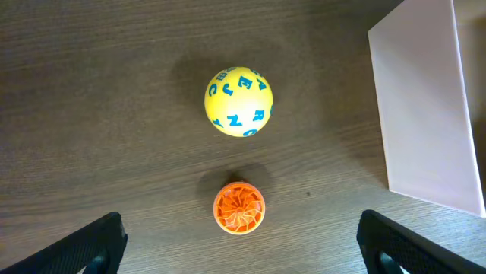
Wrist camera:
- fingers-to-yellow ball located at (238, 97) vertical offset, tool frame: 0.4 in up
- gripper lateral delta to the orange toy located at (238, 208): 0.2 in left
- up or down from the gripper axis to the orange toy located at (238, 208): down
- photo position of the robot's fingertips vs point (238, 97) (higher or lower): lower
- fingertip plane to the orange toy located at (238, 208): 4.5 in
